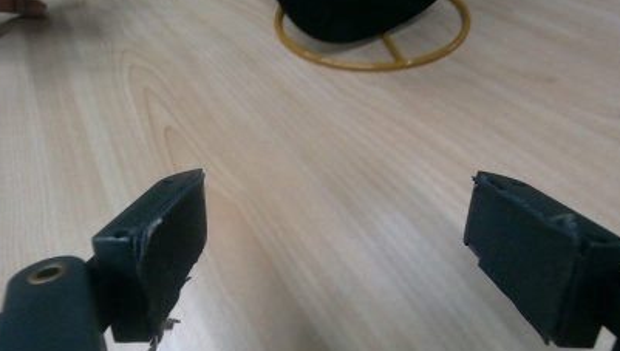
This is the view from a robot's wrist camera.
* **proximity winner the brass-coloured eyelet vs the spot at (498,102):** The brass-coloured eyelet
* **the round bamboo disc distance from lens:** Not in view
* **sensor-to-spot at (399,23) distance:** 261 millimetres
